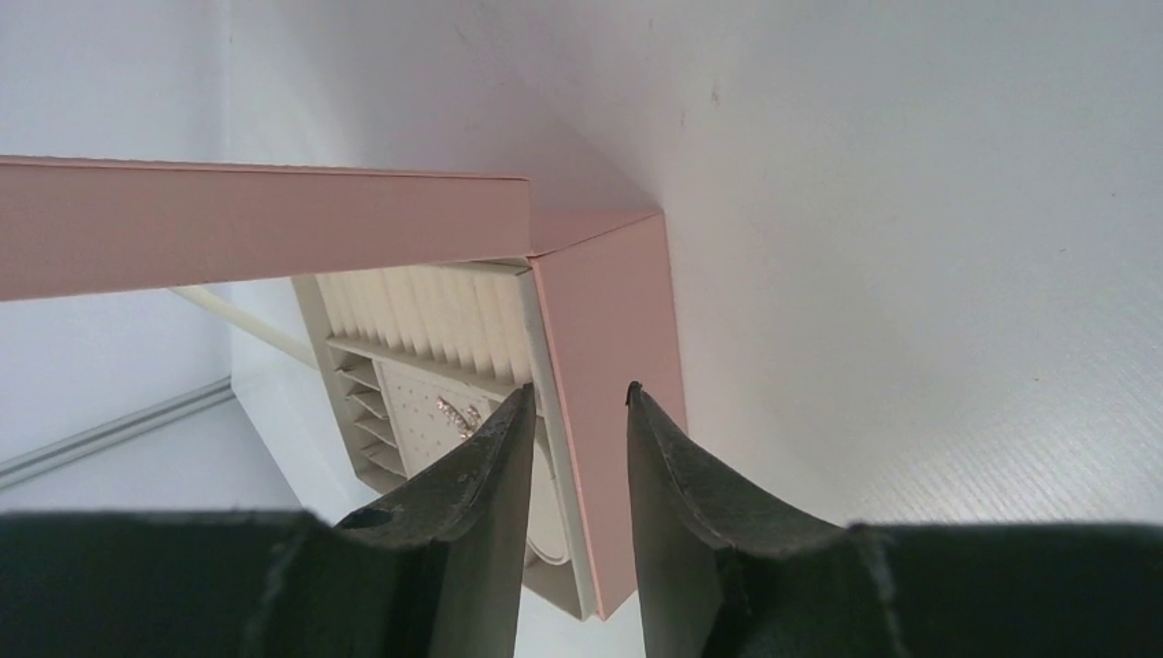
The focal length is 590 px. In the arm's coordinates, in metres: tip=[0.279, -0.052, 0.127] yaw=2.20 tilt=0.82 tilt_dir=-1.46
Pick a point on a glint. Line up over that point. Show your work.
Glint: pixel (460, 414)
Spot straight below the gripper: (797, 258)
Error right in the image: about -0.124 m
Error up in the image: about -0.099 m
Image right, in the arm's axes = (cos(yaw), sin(yaw)) = (cos(2.20), sin(2.20)) = (-0.589, 0.808)
Image up, in the arm's axes = (-sin(yaw), cos(yaw)) = (-0.808, -0.589)
Move = error right * image right + error up * image up = -0.124 * (-0.589, 0.808) + (-0.099) * (-0.808, -0.589) = (0.153, -0.042) m
Goal = tip + move = (0.279, -0.052) + (0.153, -0.042) = (0.432, -0.094) m
Length of the move = sqrt(0.153^2 + (-0.042)^2) = 0.159 m
Lined up already (within 0.02 m)? 0.159 >= 0.02, so no
